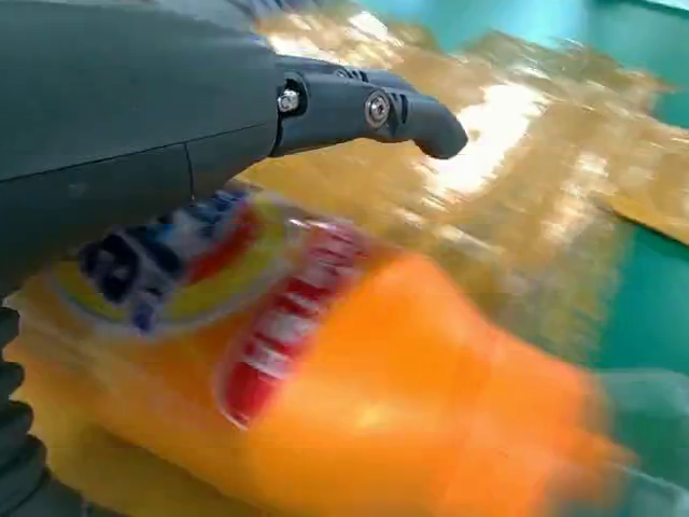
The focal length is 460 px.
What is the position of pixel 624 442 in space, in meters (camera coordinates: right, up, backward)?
(0.107, -0.070, -0.176)

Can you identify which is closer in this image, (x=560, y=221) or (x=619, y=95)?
(x=560, y=221)

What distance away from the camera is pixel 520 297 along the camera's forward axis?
0.22m

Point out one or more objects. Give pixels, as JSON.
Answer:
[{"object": "shiny sheet", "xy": [517, 141]}, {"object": "blurred orange bottle", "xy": [355, 400]}]

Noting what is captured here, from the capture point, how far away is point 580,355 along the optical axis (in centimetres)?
20.1

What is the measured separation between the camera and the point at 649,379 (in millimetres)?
194

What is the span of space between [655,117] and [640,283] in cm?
17.2

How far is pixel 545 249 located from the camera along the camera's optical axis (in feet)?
0.79

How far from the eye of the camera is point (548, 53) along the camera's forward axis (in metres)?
0.39

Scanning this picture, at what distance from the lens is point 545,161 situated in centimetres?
28.1

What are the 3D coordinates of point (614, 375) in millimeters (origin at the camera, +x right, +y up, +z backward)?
(113, -49, -194)

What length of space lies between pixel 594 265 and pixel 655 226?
0.05 meters

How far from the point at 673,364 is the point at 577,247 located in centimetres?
7.0

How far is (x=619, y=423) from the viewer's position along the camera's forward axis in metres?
0.18

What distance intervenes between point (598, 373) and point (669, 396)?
0.03 metres

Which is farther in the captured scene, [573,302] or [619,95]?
[619,95]

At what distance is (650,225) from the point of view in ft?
0.84
